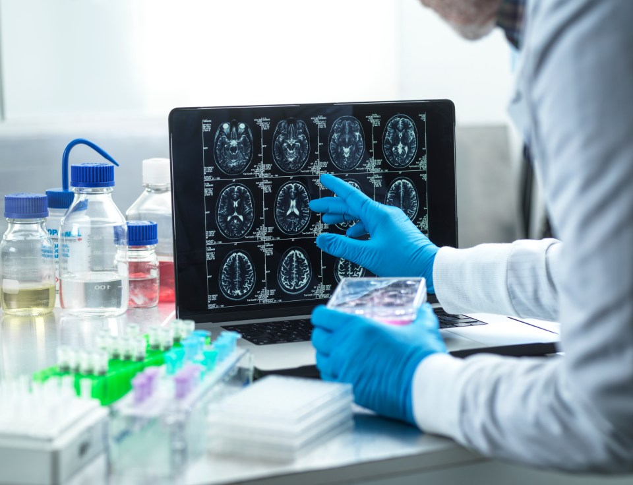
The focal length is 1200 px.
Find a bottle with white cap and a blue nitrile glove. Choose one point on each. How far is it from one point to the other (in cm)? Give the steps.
Bottle with white cap: at (159, 215), depth ≈ 162.0 cm
Blue nitrile glove: at (375, 356), depth ≈ 114.7 cm
Offset across the image ≈ 30.5 cm
Depth offset = 162.0 − 114.7 = 47.3 cm
Straight-line distance = √(offset across the image² + depth offset²) = √(30.5² + 47.3²) = 56.3 cm
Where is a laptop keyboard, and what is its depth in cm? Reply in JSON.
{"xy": [305, 328], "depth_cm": 140.6}
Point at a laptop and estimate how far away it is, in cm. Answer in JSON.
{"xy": [279, 226], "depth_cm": 144.5}
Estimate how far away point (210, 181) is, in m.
1.415
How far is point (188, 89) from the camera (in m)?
2.081
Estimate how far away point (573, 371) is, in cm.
101.8
